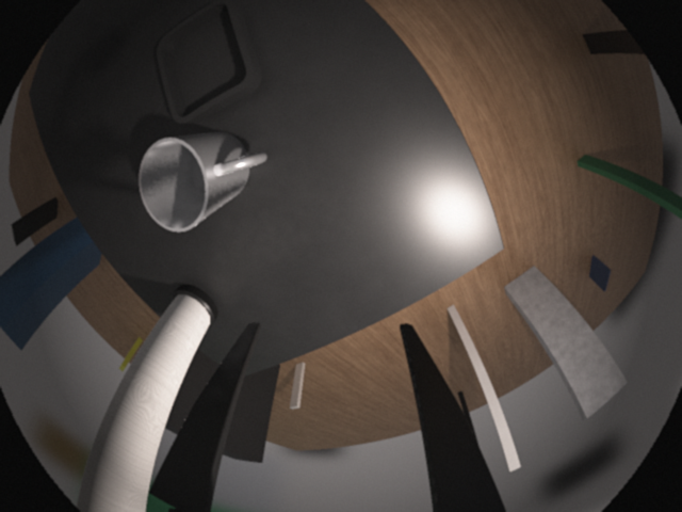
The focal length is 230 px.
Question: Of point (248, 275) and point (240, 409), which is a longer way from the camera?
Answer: point (240, 409)

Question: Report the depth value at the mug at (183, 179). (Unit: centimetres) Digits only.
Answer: 21.3

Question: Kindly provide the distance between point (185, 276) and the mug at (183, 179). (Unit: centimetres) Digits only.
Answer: 17.1

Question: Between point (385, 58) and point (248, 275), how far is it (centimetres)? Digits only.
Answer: 32.3

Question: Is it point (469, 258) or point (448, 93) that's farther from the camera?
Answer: point (448, 93)

